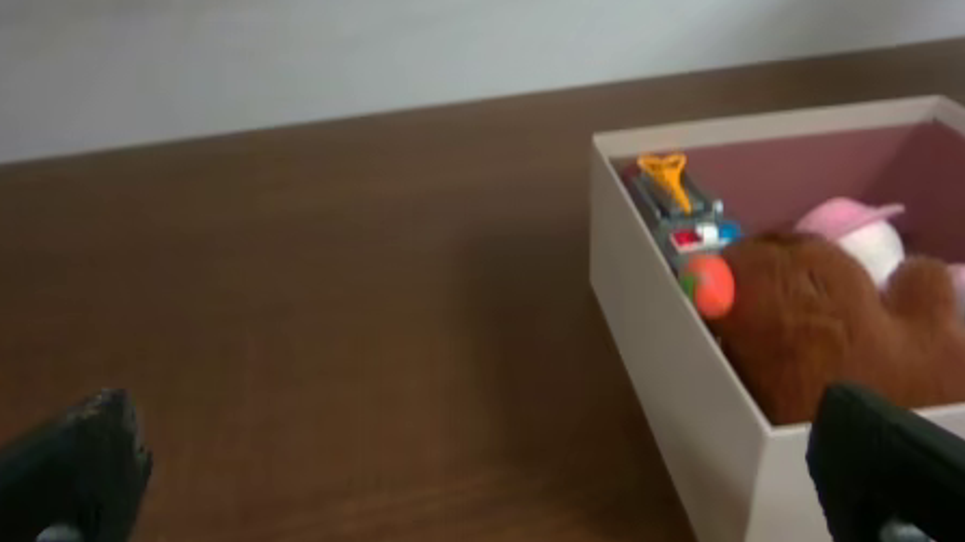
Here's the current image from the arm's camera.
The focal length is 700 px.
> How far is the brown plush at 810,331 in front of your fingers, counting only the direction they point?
I'd say 0.130 meters.
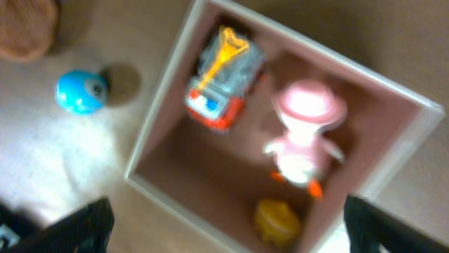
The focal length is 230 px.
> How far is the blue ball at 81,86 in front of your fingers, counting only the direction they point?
I'd say 0.202 meters.
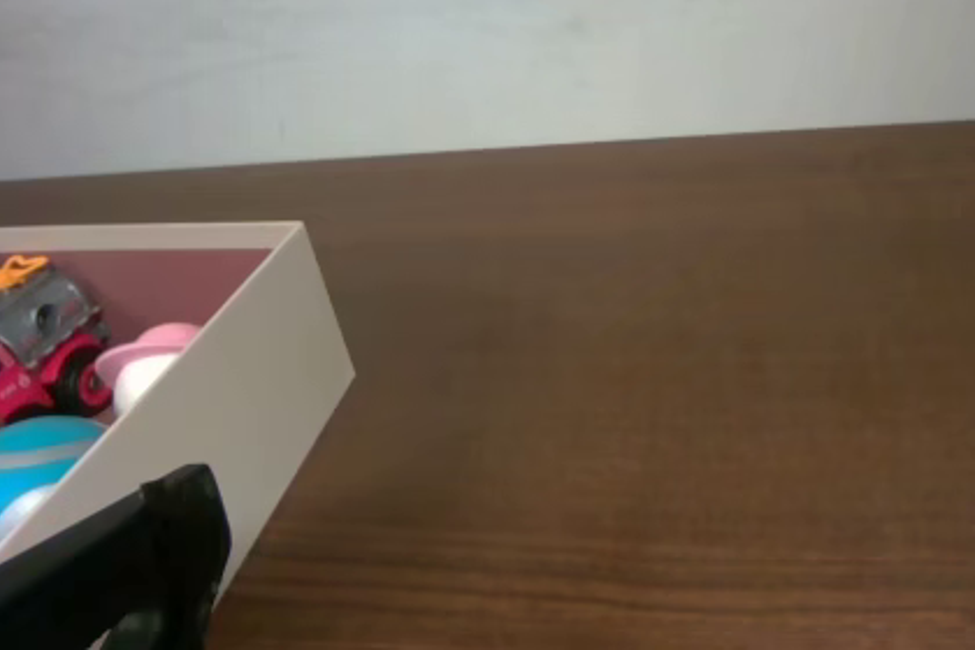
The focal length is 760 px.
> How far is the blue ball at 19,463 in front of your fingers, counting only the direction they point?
I'd say 0.112 meters.
